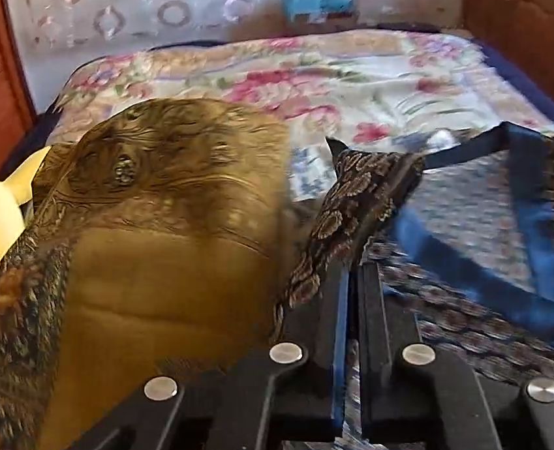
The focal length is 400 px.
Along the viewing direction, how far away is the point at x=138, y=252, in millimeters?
I'd say 189 millimeters.
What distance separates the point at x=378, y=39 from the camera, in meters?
1.239 meters or so.
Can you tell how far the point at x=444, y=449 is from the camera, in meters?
About 0.049 meters from the camera.
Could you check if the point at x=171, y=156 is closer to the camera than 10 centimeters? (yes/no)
no
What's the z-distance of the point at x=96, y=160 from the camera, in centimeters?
About 23.9 centimeters.
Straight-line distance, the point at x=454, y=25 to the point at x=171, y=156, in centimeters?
Looks like 228.4 centimeters.
